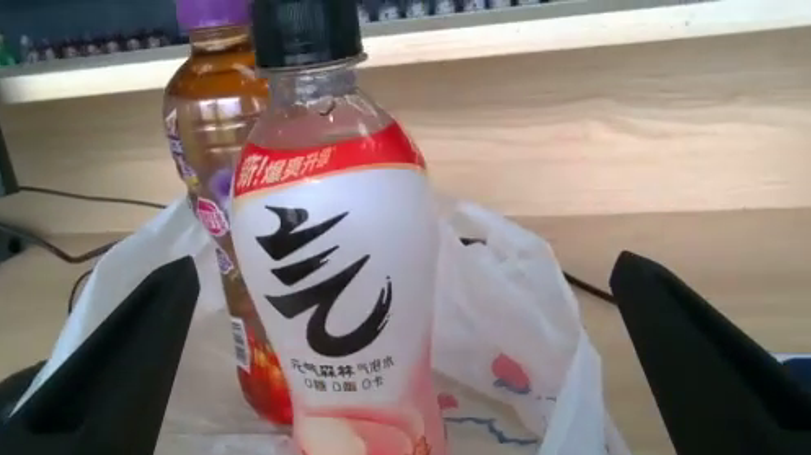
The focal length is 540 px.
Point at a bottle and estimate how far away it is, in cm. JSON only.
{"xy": [333, 217], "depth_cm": 14.0}
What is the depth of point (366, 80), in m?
0.45
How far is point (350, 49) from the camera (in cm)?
13.9
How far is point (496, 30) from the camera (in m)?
0.32
